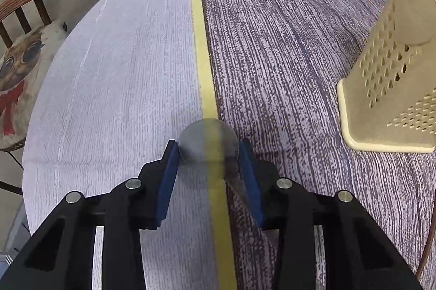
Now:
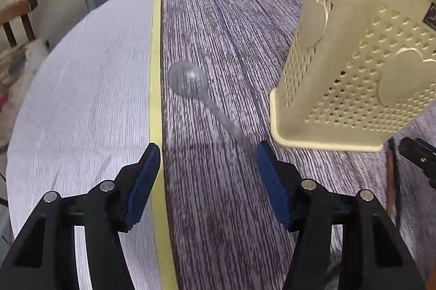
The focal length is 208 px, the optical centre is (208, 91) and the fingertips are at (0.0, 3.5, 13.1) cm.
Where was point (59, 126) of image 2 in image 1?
[84, 120]
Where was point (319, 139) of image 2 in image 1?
[387, 142]
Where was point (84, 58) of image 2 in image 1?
[110, 41]
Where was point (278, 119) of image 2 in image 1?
[349, 117]
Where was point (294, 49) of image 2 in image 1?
[379, 41]
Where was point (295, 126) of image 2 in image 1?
[371, 128]
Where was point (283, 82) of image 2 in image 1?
[359, 76]
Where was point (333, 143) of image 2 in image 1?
[398, 145]
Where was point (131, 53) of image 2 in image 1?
[169, 34]
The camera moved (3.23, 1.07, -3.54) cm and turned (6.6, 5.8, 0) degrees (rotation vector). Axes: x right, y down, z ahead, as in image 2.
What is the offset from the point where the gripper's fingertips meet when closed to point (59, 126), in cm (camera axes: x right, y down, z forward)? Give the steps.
In image 1: (84, 120)
Lens distortion: too large to triangulate
Estimated depth ≈ 15.7 cm
Right of the camera ≈ -14.1 cm
Down from the camera ≈ 3.3 cm
Offset = (right, down, depth) - fingertips = (-14.1, 3.3, 15.7) - (0.0, 3.5, 13.1) = (-14.1, -0.2, 2.6) cm
If I closed now, would that point be between the fingertips? no
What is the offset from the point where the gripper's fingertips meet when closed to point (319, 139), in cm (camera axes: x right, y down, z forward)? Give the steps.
In image 1: (387, 142)
Lens distortion: too large to triangulate
Estimated depth ≈ 15.2 cm
Right of the camera ≈ 9.2 cm
Down from the camera ≈ 4.0 cm
Offset = (right, down, depth) - fingertips = (9.2, 4.0, 15.2) - (0.0, 3.5, 13.1) = (9.2, 0.5, 2.1) cm
If I closed now, would that point be between the fingertips? no
